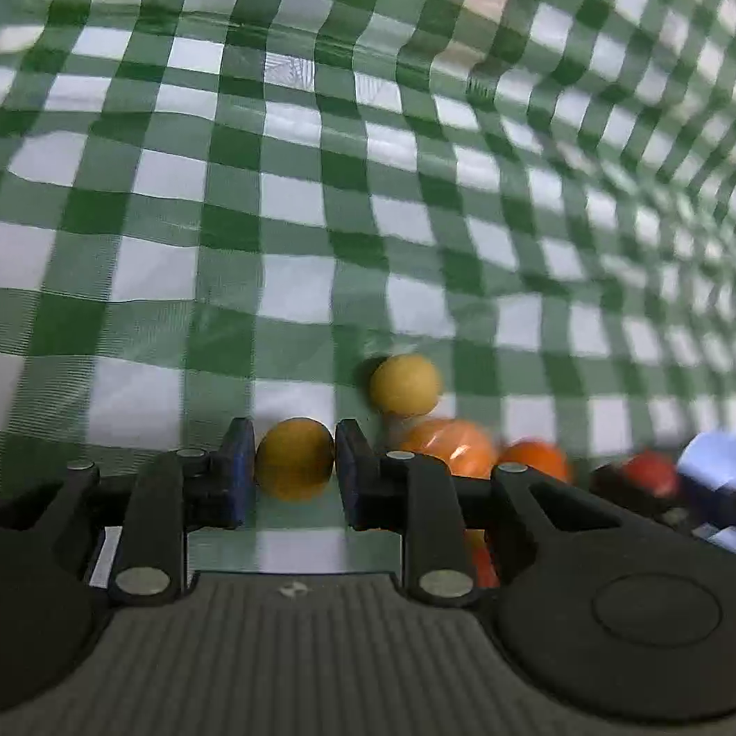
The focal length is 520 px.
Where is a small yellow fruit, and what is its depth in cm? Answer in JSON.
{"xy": [294, 461], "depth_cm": 14.1}
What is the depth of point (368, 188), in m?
0.276
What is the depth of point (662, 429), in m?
0.254
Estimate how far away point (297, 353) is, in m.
0.208
